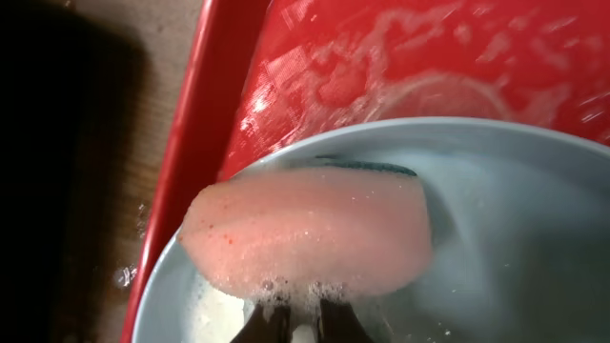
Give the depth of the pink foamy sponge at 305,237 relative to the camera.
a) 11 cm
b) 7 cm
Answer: b)
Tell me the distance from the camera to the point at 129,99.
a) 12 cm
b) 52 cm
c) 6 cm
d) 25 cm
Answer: a)
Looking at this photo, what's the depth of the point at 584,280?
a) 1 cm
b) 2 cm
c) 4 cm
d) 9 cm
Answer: d)
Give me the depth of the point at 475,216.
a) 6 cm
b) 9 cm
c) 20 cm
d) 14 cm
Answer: b)
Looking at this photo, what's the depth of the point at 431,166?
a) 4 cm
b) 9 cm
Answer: b)
